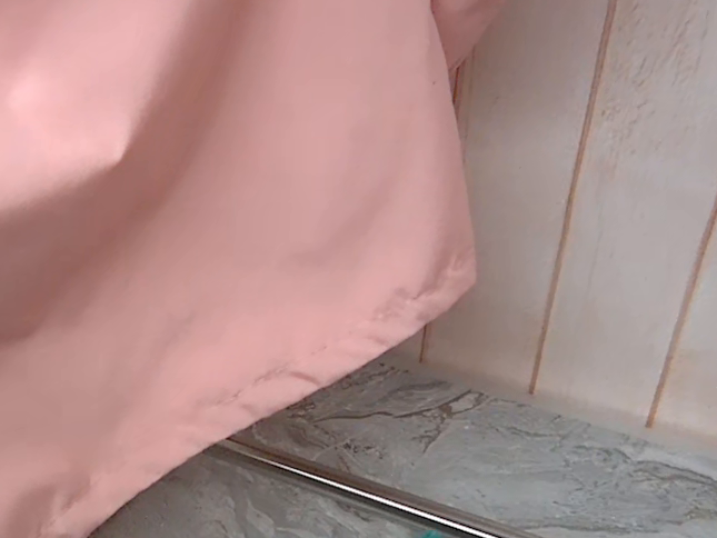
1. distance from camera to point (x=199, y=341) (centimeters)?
Approx. 33.6 cm
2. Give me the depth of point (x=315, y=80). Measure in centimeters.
Approx. 32.5 cm
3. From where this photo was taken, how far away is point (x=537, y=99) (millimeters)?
Approx. 520 mm
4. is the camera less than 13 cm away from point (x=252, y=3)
No
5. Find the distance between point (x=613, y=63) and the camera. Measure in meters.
Approx. 0.499 m
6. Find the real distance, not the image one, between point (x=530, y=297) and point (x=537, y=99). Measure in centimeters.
Approx. 11.6 cm
